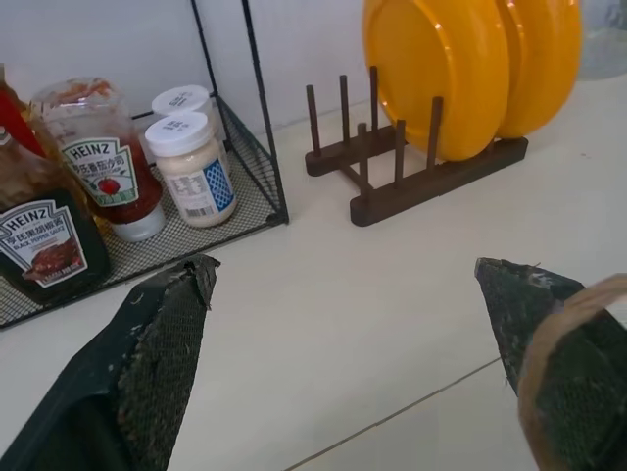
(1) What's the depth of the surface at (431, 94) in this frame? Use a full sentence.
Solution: From the viewpoint of this photo, the surface at (431, 94) is 32.2 cm away.
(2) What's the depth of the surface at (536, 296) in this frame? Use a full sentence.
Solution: From the viewpoint of this photo, the surface at (536, 296) is 7.6 cm away.
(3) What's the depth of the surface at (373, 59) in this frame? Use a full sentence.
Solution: From the viewpoint of this photo, the surface at (373, 59) is 38.1 cm away.
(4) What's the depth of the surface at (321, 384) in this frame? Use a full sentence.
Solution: From the viewpoint of this photo, the surface at (321, 384) is 25.2 cm away.
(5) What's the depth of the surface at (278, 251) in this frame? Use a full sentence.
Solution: From the viewpoint of this photo, the surface at (278, 251) is 34.8 cm away.
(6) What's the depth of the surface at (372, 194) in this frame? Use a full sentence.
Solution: From the viewpoint of this photo, the surface at (372, 194) is 36.0 cm away.
